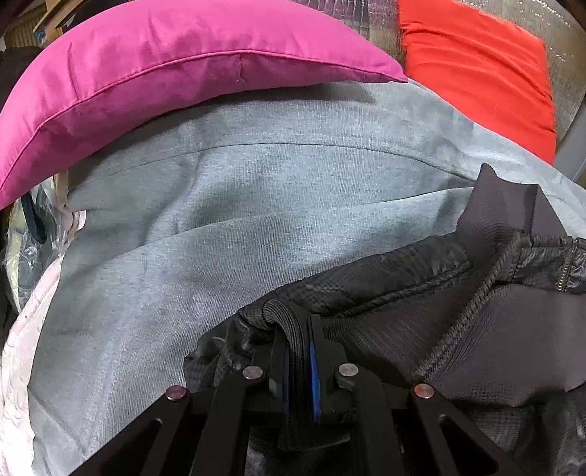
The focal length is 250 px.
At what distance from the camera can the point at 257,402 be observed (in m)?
0.062

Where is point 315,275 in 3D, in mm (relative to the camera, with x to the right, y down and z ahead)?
(13, 21, 140)

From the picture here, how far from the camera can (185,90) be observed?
14.1 cm

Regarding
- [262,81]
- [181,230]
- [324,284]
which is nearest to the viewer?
[324,284]

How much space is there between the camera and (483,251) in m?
0.139

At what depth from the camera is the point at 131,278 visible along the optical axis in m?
0.178

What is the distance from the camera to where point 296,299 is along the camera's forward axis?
12.6 centimetres

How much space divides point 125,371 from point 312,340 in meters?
0.153

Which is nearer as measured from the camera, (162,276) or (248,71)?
(248,71)

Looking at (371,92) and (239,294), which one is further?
(371,92)

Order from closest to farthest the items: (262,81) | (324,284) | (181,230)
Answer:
(324,284) < (262,81) < (181,230)

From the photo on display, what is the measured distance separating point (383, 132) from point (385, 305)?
15.6 centimetres

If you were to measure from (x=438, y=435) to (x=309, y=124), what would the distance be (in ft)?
0.710

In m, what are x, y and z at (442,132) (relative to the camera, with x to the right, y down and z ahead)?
(0.171, -0.127, 0.230)

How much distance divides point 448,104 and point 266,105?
0.810ft

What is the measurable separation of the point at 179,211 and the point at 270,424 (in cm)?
19.4

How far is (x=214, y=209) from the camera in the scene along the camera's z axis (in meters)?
0.204

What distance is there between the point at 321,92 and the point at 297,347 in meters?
0.212

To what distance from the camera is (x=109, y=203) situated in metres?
0.216

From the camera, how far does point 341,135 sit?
19.6cm

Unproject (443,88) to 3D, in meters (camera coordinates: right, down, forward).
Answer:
(0.252, -0.262, 0.306)

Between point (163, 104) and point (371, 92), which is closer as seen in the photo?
point (163, 104)

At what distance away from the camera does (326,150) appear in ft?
0.644
